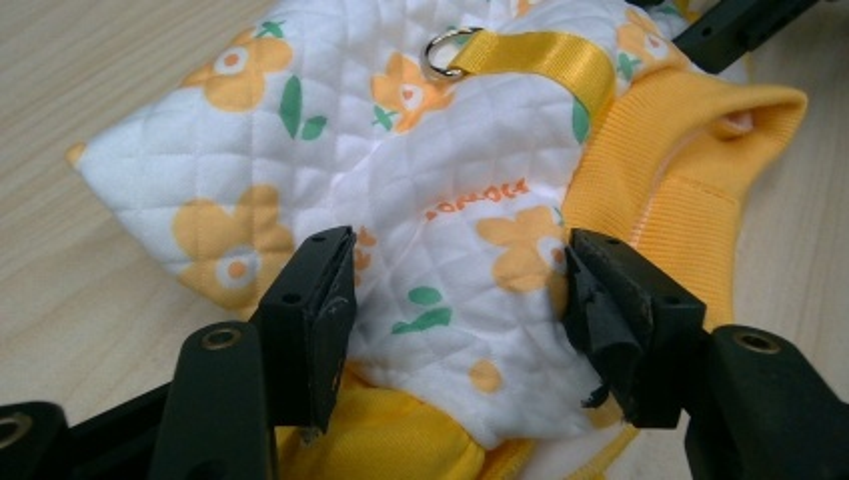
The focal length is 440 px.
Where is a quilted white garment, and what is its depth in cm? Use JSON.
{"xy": [305, 139], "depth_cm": 10.0}
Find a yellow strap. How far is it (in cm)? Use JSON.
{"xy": [557, 55], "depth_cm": 10.4}
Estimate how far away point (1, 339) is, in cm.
10.9
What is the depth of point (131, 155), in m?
0.090
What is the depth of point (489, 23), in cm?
13.5
